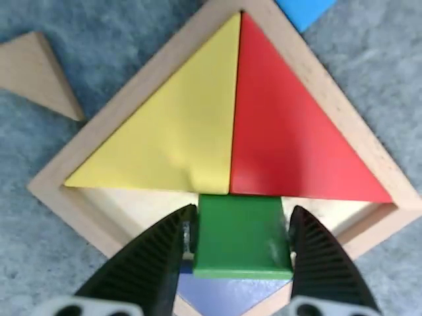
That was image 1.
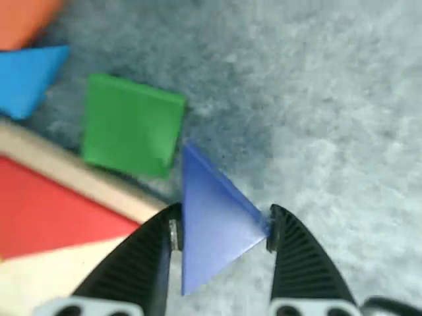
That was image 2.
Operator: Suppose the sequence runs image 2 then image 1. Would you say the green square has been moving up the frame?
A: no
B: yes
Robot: A
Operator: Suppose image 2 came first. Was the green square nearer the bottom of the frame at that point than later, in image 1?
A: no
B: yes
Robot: A
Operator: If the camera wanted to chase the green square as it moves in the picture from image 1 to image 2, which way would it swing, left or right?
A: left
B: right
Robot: A
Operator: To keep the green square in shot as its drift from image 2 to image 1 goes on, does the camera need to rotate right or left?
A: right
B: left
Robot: A
